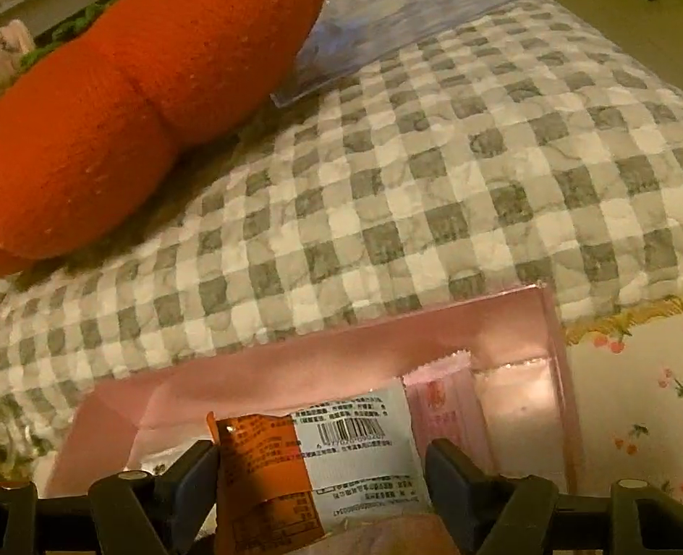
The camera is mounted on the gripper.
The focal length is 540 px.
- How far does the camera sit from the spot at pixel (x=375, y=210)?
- The camera is separated from the spot at pixel (x=375, y=210) by 25.4 cm.
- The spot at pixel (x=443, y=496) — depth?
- Looking through the camera, the spot at pixel (x=443, y=496) is about 10.6 cm away.
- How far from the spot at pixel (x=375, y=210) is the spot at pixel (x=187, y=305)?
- Between the spot at pixel (x=187, y=305) and the spot at pixel (x=375, y=210), the distance is 11.2 cm.
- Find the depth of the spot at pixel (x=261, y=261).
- Seen from the camera, the spot at pixel (x=261, y=261) lies at a depth of 26.9 cm.
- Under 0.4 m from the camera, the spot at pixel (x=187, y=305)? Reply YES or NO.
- YES
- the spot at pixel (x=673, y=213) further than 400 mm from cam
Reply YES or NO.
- NO
